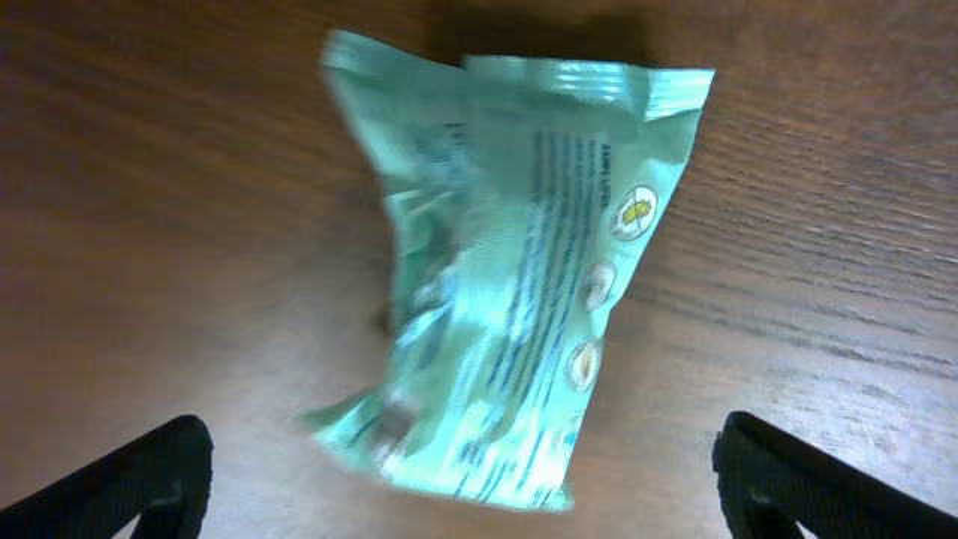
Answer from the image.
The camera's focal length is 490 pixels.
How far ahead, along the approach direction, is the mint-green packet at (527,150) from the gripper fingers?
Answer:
2.0 centimetres forward.
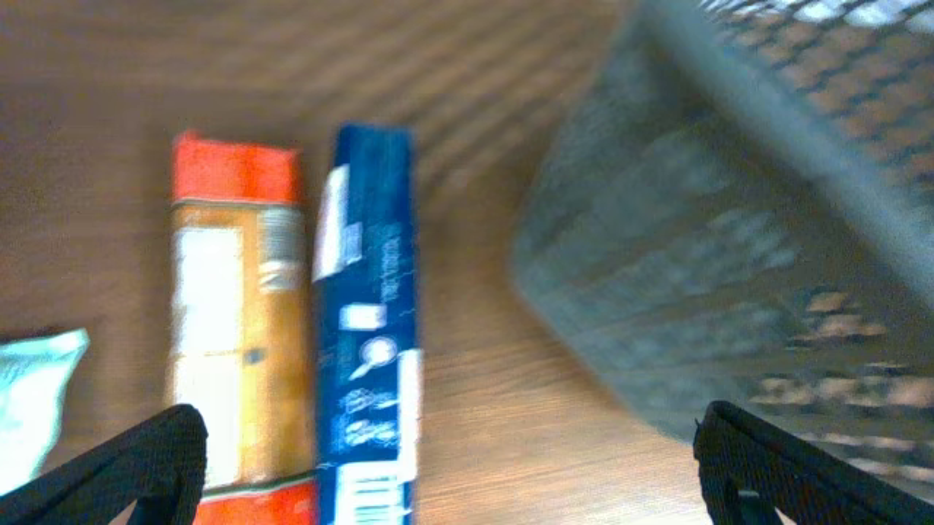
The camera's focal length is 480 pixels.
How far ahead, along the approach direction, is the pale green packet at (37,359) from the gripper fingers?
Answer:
15.4 centimetres forward.
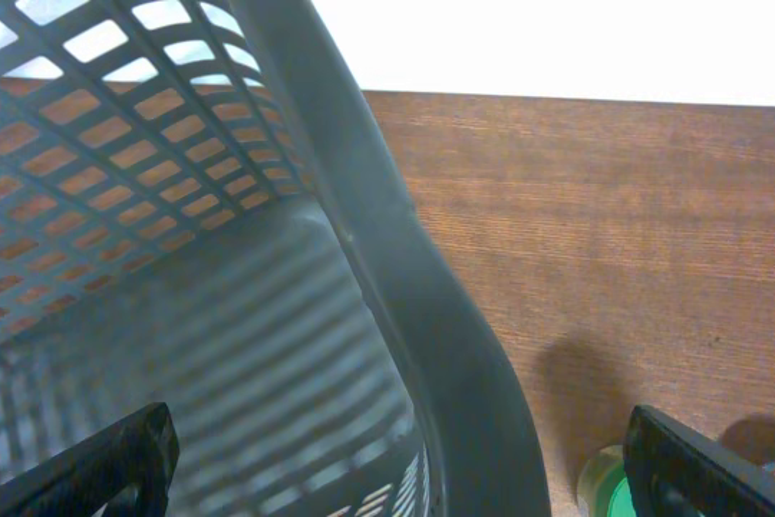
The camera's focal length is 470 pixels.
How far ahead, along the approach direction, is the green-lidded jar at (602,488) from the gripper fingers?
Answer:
11.3 centimetres forward.
